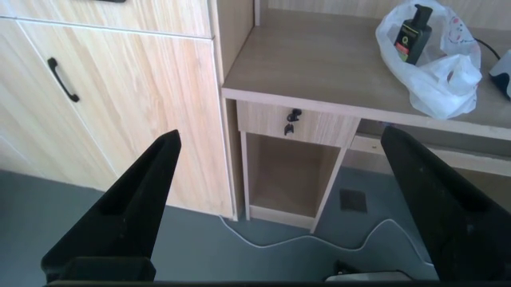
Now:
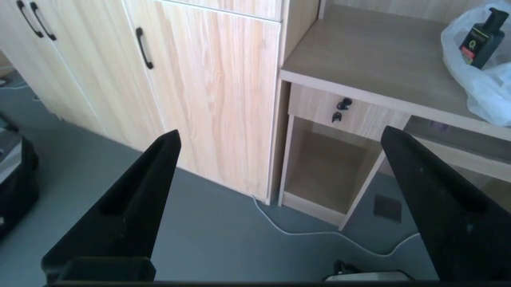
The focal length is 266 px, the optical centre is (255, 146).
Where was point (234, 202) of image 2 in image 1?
[200, 225]
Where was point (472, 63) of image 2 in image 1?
[407, 59]
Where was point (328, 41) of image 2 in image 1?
[268, 50]
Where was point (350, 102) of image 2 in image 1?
[299, 113]
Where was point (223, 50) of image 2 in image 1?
[155, 74]
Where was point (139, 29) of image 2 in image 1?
[52, 60]
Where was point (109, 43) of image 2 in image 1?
[19, 78]
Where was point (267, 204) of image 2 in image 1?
[235, 220]
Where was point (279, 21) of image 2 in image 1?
[210, 37]
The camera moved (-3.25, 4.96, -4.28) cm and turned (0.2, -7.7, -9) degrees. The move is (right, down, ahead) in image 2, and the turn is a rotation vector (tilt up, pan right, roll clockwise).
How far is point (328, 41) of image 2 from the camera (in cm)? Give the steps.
Match in image 1: (268, 50)
Lens distortion: small
Without the rotation = (268, 50) rotated by (-0.2, 7.7, 9) degrees = (319, 55)
Shift in y = 55 − 41 = 14 px
Pixels from centre = 55 − 146 = -91 px
Depth = (focal length × move down − pixels from centre × move ahead) / shift = (266 × 4.96 − (-91) × (-4.28)) / 14 = (1319.36 − 389.48) / 14 = 929.88 / 14 = 66.4 cm
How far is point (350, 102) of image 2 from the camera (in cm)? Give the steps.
Match in image 1: (299, 113)
Lens distortion: small
Without the rotation = (299, 113) rotated by (-0.2, 7.7, 9) degrees = (341, 123)
Shift in y = 123 − 102 = 21 px
Pixels from centre = 123 − 146 = -23 px
Depth = (focal length × move down − pixels from centre × move ahead) / shift = (266 × 4.96 − (-23) × (-4.28)) / 21 = (1319.36 − 98.44) / 21 = 1220.92 / 21 = 58.1 cm
